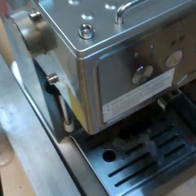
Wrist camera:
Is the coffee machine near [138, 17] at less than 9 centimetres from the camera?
no
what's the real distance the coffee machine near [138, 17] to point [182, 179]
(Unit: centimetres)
about 30.1 centimetres
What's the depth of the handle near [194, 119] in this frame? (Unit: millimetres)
about 314 millimetres
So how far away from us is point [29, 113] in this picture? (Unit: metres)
about 0.505 metres
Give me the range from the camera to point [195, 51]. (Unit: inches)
about 10.6 inches
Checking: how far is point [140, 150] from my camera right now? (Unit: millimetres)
about 456 millimetres
